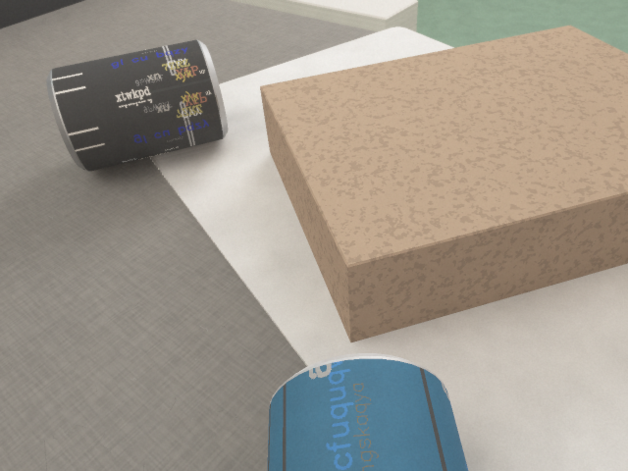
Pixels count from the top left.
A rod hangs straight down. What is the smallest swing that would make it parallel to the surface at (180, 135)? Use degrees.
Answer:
20
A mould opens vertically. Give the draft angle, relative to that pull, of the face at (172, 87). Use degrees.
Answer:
36
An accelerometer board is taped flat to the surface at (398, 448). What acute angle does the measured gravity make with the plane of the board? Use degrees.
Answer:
73
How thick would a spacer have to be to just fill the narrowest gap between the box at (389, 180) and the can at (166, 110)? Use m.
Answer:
0.028
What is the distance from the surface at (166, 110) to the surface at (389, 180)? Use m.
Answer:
0.176
